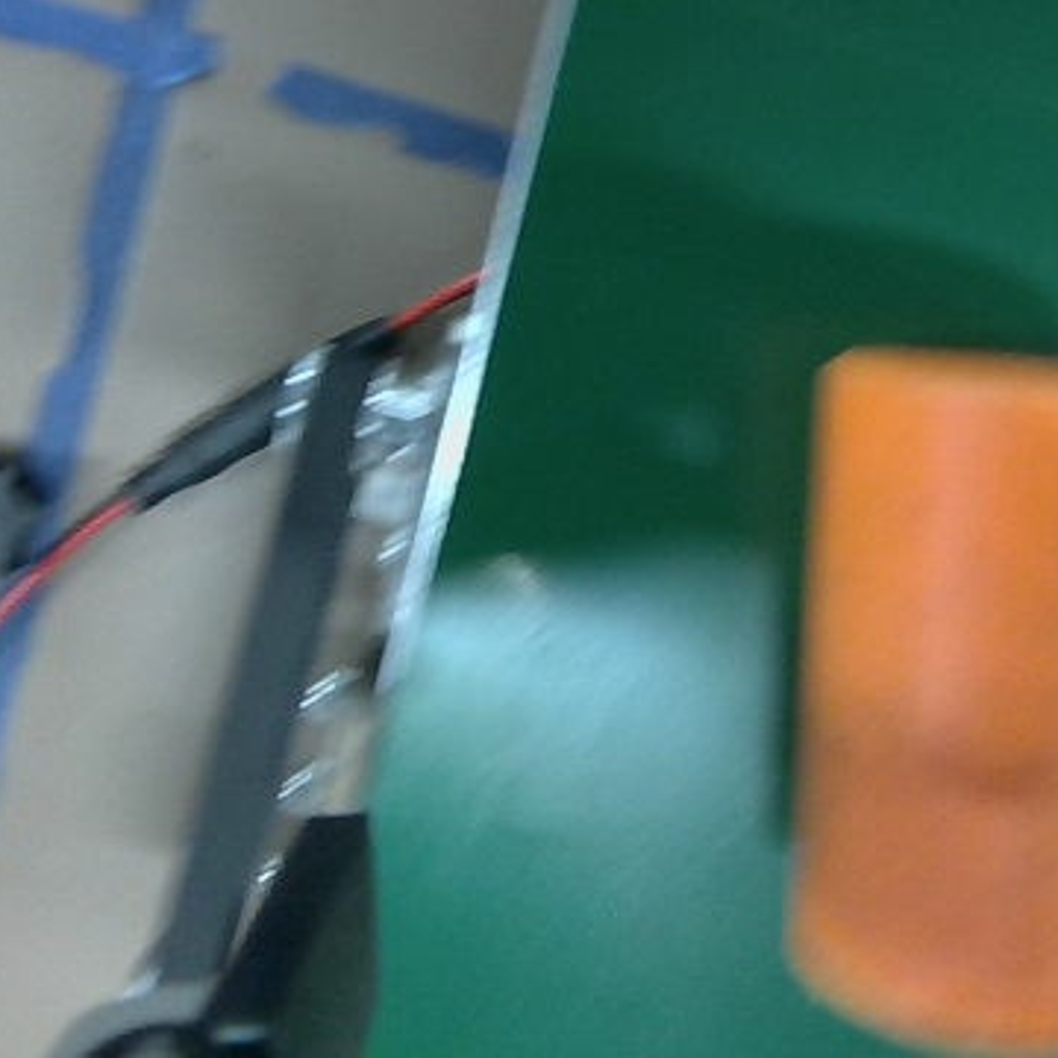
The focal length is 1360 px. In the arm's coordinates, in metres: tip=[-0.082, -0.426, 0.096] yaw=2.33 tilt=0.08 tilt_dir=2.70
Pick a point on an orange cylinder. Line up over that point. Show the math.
Orange cylinder: at (1003, 501)
Spot straight below the gripper: (716, 730)
Offset right in the image ~ 0.035 m
Offset up in the image ~ 0.037 m
Image right, in the arm's axes = (cos(yaw), sin(yaw)) = (cos(2.33), sin(2.33)) = (-0.688, 0.725)
Image up, in the arm's axes = (-sin(yaw), cos(yaw)) = (-0.725, -0.688)
Move = offset right * image right + offset up * image up = 0.035 * (-0.688, 0.725) + 0.037 * (-0.725, -0.688) = (-0.051, 0.000) m
New position = tip + move = (-0.082, -0.426) + (-0.051, 0.000) = (-0.133, -0.426) m
Length of the move = sqrt((-0.051)**2 + 0.000**2) = 0.051 m
Lined up already (within 0.02 m)? 0.051 >= 0.02, so no
